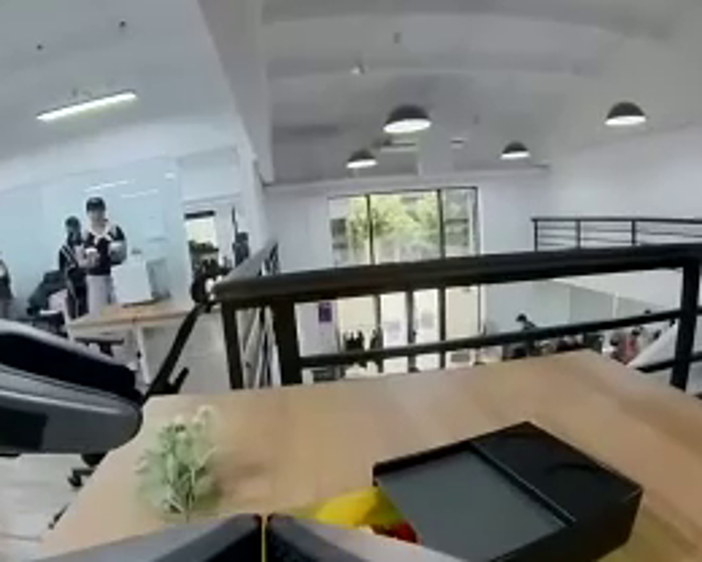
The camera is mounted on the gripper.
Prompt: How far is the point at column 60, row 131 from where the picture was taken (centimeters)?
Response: 467.1 centimeters.

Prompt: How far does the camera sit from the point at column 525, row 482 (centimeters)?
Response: 43.7 centimeters.

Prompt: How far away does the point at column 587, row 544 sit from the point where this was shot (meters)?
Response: 0.366 meters.

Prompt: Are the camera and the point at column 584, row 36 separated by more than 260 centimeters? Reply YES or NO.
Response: YES.

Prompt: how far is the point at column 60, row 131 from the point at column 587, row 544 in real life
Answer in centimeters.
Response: 649.4 centimeters.

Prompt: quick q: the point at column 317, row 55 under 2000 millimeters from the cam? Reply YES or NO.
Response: NO.

